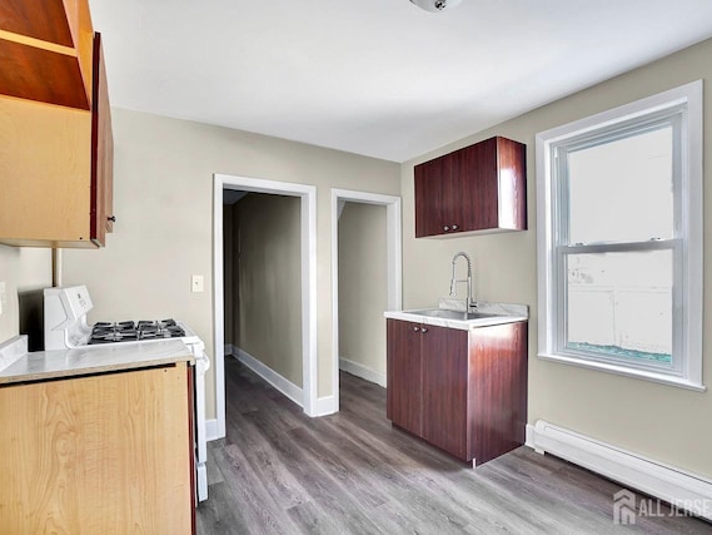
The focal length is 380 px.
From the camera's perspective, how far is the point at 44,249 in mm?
2138

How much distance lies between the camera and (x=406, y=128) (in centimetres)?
297

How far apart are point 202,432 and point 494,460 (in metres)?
1.81

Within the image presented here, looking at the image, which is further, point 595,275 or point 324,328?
point 324,328

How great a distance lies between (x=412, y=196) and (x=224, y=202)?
122 inches

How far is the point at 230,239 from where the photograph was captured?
588 centimetres

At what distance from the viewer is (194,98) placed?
2.47 meters

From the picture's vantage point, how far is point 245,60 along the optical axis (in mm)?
2029

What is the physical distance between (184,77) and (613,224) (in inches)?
105

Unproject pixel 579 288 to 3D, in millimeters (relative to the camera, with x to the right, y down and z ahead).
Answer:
(1469, 139, 2465)

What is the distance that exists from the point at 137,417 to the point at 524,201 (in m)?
2.54

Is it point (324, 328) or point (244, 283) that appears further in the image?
point (244, 283)

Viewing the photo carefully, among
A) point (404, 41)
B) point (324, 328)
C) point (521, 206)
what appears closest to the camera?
point (404, 41)

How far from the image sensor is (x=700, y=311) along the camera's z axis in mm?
1839

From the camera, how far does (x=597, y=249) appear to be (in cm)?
235

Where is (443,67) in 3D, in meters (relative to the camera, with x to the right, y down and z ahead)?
(0.48, -1.09, 2.07)

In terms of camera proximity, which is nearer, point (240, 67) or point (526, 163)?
point (240, 67)

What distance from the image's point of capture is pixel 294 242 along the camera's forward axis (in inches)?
146

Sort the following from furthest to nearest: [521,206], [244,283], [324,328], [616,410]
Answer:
[244,283], [324,328], [521,206], [616,410]

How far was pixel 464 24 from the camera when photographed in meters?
1.71

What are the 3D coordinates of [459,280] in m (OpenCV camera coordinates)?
(0.87, 0.10, 3.18)

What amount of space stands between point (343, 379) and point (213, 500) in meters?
2.40

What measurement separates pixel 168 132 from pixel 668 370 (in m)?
3.46
